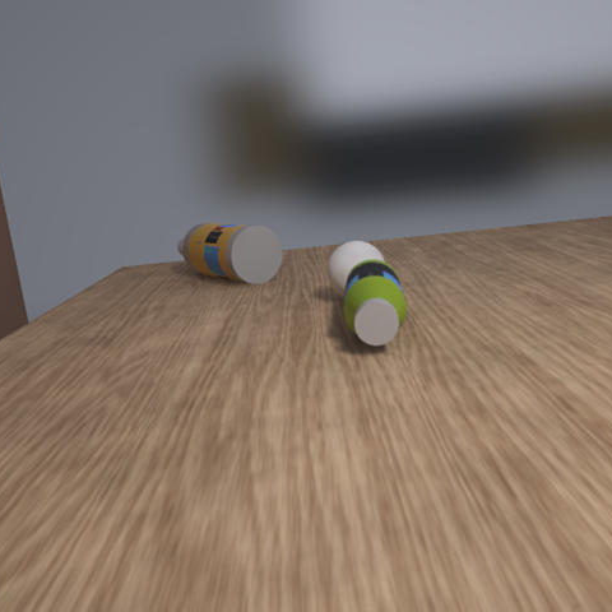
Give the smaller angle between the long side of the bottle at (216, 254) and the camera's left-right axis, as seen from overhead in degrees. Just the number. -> 56
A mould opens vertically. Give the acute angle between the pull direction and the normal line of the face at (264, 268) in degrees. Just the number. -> 90
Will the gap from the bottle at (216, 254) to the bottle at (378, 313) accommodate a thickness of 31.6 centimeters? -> No
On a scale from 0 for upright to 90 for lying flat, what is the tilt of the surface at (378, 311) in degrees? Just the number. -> 0
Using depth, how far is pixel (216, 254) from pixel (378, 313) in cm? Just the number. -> 38.1
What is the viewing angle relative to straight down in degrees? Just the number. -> 78
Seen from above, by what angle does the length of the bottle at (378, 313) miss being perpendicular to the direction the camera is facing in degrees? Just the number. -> 86
